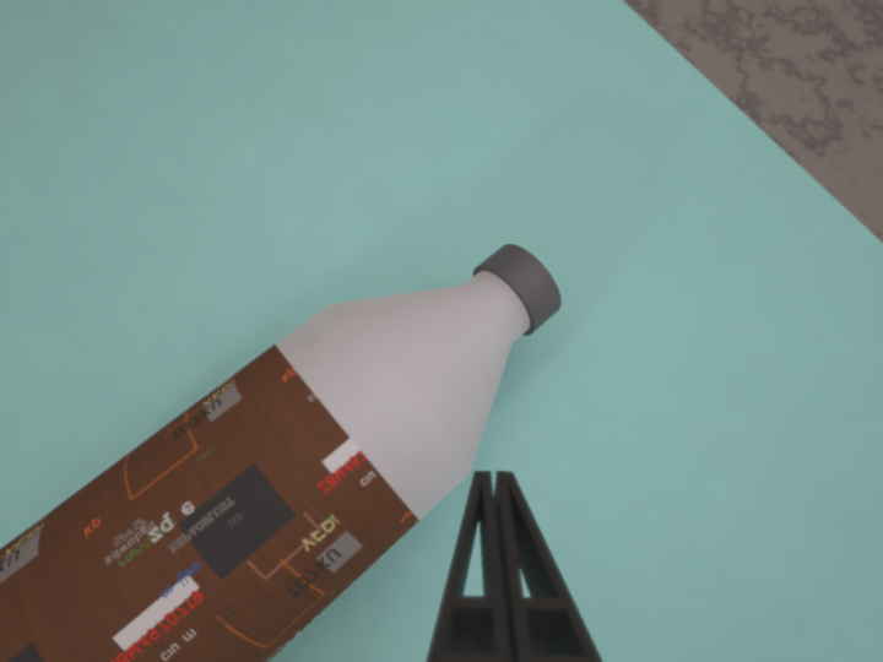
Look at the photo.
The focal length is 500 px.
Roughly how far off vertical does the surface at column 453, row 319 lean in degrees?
61 degrees
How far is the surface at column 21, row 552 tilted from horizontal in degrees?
41 degrees
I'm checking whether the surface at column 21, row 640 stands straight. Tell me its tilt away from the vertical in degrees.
86 degrees
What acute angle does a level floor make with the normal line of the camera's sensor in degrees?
70 degrees
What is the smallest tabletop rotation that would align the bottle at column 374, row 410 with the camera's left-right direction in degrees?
42 degrees
